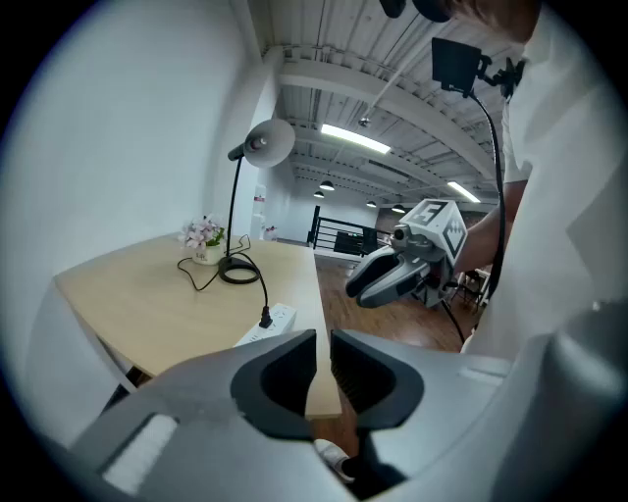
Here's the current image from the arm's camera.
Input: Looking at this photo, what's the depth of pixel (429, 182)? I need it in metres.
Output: 2.846
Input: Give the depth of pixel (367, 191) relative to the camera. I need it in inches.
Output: 160.2
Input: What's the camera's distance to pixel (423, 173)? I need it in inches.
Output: 110.0
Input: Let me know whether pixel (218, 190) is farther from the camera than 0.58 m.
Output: Yes.
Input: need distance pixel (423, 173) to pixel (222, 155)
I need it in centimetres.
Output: 391.9
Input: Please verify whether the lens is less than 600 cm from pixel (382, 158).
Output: Yes.
